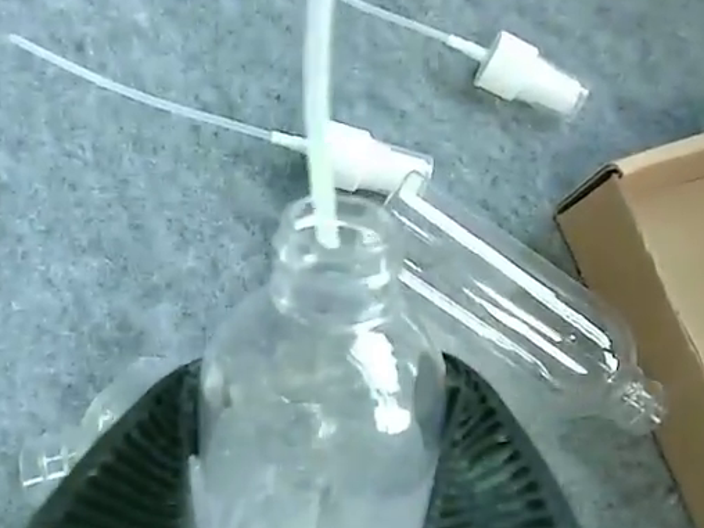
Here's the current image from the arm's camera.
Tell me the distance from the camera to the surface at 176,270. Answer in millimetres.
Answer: approximately 212 mm
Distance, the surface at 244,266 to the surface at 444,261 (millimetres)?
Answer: approximately 70 mm
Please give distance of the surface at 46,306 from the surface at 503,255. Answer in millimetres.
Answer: approximately 151 mm
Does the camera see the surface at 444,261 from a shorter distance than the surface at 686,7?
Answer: yep
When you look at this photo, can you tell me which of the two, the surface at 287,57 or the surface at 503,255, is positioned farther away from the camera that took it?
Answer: the surface at 287,57
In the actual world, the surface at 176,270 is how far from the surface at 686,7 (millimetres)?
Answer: approximately 255 mm
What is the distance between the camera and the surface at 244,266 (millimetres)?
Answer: approximately 216 mm
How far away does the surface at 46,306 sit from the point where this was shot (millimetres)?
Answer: approximately 201 mm
